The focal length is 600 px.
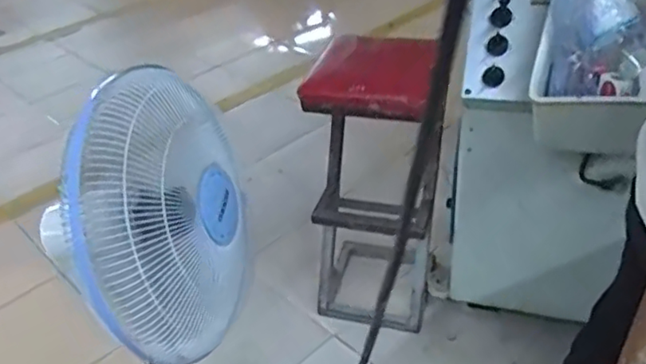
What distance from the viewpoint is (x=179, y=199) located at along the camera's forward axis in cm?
82.3

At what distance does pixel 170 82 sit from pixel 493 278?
91.5 cm

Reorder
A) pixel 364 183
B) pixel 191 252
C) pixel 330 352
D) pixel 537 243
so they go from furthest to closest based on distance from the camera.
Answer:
pixel 364 183 → pixel 330 352 → pixel 537 243 → pixel 191 252

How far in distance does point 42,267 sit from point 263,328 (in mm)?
796

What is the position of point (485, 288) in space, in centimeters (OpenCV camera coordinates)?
(39.6, 26.0, 145.8)

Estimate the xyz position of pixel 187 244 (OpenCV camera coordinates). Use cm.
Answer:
(-19.0, 8.7, 83.3)

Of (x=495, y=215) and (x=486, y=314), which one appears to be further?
(x=486, y=314)

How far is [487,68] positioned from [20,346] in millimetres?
1456

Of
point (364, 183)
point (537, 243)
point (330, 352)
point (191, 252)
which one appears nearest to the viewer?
point (191, 252)

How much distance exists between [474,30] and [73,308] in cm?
135.8

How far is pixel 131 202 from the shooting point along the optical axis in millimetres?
763

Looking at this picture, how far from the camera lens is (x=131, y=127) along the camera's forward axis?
29.35 inches

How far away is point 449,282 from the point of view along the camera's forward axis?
1.531 metres

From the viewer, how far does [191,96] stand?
0.889m

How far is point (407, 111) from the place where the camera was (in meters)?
1.237

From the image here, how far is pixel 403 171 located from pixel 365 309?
0.621m

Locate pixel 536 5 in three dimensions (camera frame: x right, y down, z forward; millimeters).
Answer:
(403, -332, 1130)

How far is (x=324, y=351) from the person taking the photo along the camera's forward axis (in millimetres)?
1560

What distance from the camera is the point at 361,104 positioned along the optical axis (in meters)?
1.240

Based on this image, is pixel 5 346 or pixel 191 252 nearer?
pixel 191 252

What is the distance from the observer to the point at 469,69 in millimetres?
1164

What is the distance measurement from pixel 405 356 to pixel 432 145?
1.767 feet
